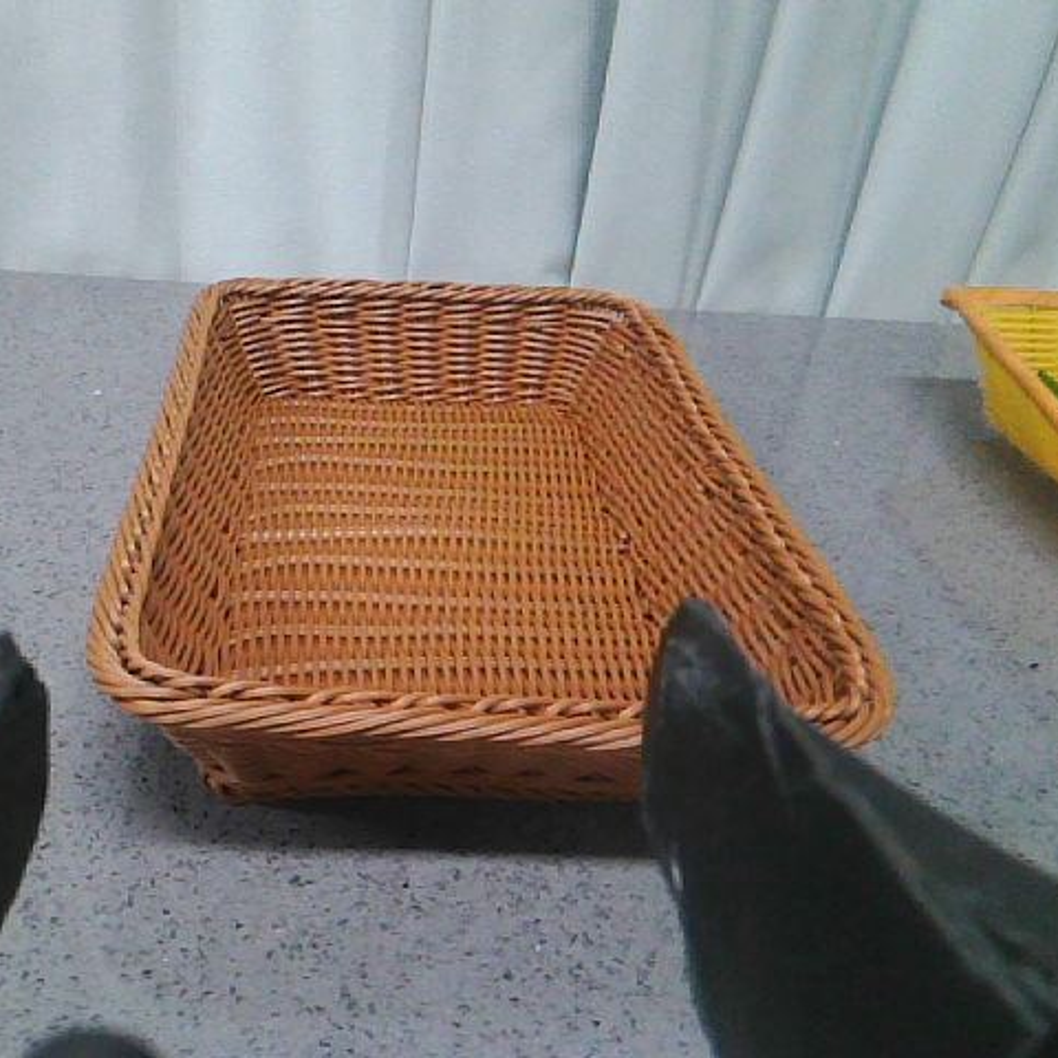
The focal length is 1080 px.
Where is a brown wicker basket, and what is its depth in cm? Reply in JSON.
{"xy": [428, 508], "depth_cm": 49.6}
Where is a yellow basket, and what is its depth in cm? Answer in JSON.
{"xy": [1021, 325], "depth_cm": 62.3}
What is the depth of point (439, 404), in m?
0.590
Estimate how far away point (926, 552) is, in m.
0.514
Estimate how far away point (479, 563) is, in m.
0.462
